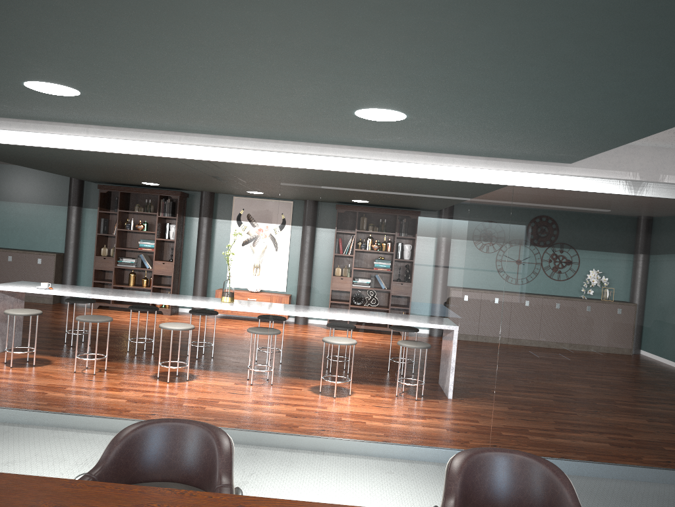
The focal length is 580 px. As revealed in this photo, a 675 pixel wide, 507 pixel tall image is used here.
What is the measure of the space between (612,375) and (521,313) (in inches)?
29.0

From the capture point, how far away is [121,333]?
7472 mm

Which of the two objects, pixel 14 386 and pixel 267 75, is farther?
pixel 14 386

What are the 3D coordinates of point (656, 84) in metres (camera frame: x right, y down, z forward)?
(1.07, -0.57, 1.96)

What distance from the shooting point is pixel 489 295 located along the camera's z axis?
3.89m

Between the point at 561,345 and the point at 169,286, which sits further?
the point at 169,286

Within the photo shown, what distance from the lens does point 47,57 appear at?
7.47 feet

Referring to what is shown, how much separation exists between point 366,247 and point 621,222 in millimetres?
1695

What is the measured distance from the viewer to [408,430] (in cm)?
392

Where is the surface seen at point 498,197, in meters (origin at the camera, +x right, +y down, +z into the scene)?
(1.06, -0.37, 3.87)

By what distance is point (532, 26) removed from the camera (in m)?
1.56

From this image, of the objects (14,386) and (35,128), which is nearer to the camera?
(35,128)

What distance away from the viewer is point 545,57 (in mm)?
1792

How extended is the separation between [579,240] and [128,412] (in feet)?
11.3

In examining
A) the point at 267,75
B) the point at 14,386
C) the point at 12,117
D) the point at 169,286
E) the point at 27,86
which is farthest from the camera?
the point at 169,286

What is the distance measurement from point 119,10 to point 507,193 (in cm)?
281

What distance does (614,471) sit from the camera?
3876 millimetres

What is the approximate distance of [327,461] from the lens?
377 centimetres

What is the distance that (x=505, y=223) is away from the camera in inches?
153

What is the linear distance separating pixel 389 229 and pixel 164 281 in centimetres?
673

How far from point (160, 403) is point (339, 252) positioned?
2036 mm

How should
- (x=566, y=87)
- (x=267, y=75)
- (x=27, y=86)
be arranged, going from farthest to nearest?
1. (x=27, y=86)
2. (x=267, y=75)
3. (x=566, y=87)

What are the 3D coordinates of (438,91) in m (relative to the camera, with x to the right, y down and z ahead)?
(0.40, -0.63, 2.29)
